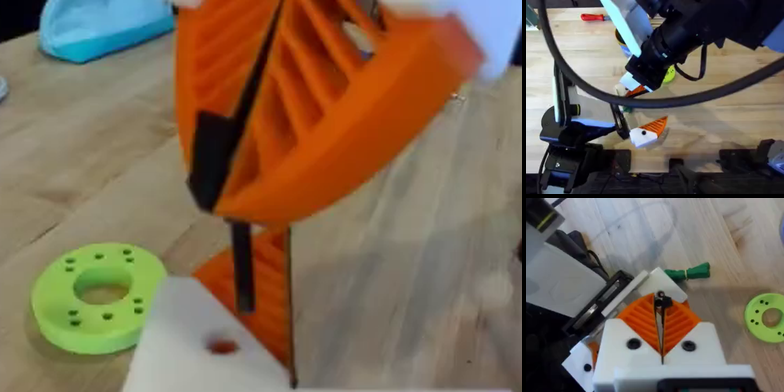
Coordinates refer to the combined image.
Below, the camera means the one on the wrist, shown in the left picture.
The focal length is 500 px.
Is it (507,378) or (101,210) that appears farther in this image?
(101,210)

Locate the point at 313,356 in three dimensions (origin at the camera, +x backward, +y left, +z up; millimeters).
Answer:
(-335, -36, -109)

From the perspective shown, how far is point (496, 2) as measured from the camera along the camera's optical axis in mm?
85

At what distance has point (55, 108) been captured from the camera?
572 mm

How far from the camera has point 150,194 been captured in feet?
1.52

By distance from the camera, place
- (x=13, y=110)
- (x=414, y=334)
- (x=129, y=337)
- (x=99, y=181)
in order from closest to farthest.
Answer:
(x=129, y=337) < (x=414, y=334) < (x=99, y=181) < (x=13, y=110)

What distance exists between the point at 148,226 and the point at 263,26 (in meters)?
0.33

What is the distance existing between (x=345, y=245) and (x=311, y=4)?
345 millimetres

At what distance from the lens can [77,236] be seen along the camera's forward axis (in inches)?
16.08

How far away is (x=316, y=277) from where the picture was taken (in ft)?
1.30

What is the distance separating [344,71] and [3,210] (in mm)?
402

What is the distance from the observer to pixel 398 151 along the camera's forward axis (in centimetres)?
9.8

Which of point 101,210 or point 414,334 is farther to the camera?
point 101,210

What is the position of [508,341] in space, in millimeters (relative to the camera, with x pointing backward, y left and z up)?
(-362, -184, -108)

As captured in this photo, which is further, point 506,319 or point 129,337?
point 506,319

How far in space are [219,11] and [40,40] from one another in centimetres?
61.3

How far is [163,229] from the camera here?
16.74 inches

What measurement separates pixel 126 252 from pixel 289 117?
0.30 meters

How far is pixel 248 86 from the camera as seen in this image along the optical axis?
11.3 cm

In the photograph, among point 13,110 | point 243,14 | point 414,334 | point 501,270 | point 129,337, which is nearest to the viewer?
point 243,14

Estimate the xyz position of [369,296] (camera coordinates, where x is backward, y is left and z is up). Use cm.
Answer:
(-38.6, -8.4, -7.8)

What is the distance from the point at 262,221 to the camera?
0.11 metres

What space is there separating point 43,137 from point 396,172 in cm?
36.6
